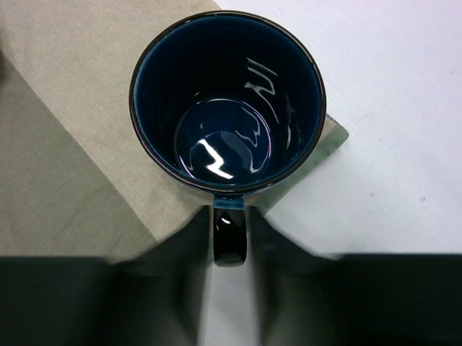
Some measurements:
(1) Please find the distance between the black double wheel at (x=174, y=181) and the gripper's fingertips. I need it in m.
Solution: not in view
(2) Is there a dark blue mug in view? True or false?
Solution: true
